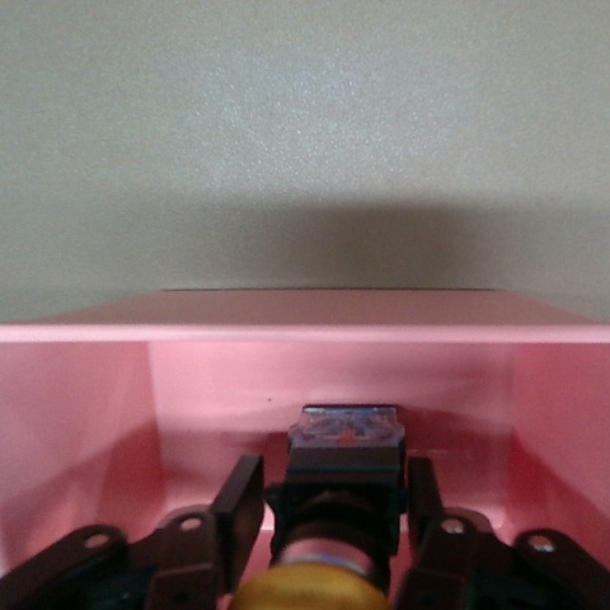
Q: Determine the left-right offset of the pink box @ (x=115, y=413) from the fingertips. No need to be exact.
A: left 7 centimetres
